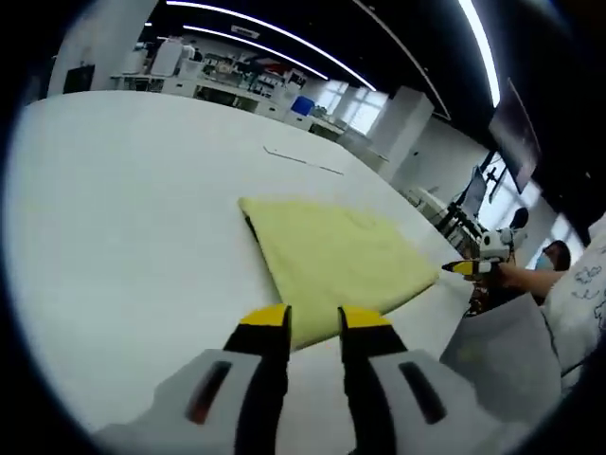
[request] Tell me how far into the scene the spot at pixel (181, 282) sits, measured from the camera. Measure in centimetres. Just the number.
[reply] 14.5
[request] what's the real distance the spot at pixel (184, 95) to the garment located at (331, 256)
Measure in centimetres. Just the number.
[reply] 233.4
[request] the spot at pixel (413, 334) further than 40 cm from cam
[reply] Nope.
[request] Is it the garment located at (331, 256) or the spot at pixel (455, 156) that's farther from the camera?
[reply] spot at pixel (455, 156)
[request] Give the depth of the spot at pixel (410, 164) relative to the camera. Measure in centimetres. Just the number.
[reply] 481.8
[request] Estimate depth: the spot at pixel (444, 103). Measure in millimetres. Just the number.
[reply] 3360
